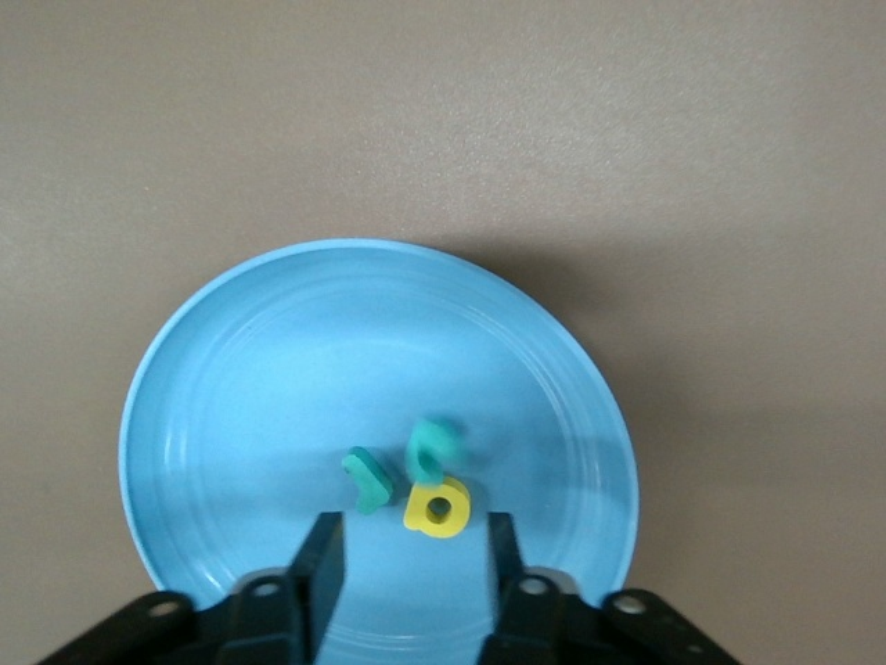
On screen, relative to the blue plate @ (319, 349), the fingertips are lower.
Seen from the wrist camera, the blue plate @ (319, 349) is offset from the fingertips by 4 cm to the left.
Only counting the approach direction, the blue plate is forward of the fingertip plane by 5 cm.
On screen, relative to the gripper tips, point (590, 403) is higher.
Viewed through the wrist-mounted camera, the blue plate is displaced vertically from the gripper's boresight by 5 cm up.
